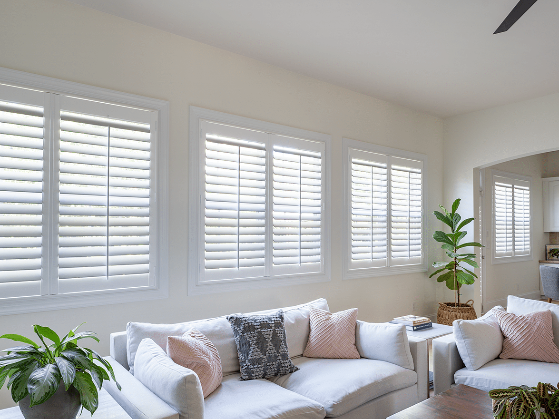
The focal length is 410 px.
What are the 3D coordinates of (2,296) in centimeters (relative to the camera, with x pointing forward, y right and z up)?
(256, -177, -56)

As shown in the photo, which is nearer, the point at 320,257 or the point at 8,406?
the point at 8,406

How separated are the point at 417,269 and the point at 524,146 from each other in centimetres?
195

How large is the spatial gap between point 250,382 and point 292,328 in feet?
1.99

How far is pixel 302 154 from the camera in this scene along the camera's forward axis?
4.21m

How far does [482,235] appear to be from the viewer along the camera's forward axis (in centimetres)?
614

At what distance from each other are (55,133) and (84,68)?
20.9 inches

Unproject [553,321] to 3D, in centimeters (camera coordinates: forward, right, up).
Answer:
(288, 191, -79)

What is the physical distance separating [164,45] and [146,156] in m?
0.92

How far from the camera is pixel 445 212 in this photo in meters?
5.58

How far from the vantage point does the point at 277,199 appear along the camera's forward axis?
395cm

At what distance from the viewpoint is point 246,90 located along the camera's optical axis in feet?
12.6

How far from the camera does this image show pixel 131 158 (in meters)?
3.10

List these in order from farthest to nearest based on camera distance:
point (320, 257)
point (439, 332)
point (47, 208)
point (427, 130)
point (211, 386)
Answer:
point (427, 130) → point (320, 257) → point (439, 332) → point (47, 208) → point (211, 386)

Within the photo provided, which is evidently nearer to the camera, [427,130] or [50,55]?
[50,55]

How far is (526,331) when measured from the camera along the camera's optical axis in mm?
2808

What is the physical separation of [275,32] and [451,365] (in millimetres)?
2817

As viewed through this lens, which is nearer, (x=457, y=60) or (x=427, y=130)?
(x=457, y=60)

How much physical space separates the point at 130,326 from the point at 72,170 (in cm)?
122

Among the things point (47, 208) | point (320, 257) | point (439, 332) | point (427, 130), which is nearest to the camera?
point (47, 208)

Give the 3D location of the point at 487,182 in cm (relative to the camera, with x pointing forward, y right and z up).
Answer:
(649, 325, 42)

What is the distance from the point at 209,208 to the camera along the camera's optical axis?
3504 mm

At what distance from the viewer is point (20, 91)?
8.85 ft
